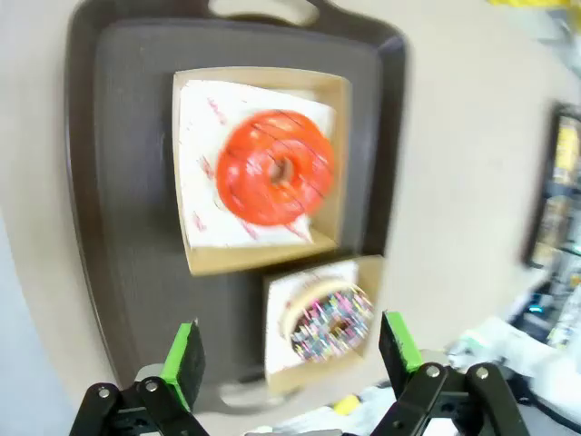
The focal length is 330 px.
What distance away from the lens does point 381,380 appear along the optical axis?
47.5 centimetres

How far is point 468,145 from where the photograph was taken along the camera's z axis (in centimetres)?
38.9

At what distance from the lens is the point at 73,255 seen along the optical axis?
0.223 m

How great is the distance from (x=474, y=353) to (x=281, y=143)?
1.000 meters

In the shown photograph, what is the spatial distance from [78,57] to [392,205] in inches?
11.91

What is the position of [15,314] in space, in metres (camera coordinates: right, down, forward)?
(-0.284, 0.096, 0.246)

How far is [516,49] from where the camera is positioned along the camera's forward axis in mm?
385

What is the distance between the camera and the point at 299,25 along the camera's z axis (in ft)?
0.790

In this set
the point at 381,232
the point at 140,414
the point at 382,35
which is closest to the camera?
the point at 140,414

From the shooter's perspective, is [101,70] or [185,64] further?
[185,64]

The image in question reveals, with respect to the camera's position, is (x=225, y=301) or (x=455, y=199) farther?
(x=455, y=199)

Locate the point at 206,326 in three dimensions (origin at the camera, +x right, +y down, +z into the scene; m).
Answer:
(-0.079, 0.099, 0.295)

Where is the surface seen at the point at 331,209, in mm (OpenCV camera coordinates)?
(36, -11, 284)

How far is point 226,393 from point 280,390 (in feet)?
0.204

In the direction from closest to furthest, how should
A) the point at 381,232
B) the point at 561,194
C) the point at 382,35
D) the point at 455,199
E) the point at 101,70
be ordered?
the point at 101,70 < the point at 382,35 < the point at 381,232 < the point at 455,199 < the point at 561,194

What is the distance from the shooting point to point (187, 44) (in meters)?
0.212

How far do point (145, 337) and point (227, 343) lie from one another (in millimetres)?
82

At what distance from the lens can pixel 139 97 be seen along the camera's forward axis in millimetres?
210

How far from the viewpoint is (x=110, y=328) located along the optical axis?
9.42 inches

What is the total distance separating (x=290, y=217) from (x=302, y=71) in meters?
0.114

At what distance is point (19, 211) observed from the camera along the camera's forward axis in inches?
7.56

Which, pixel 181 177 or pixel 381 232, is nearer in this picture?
pixel 181 177

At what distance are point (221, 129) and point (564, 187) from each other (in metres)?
0.747
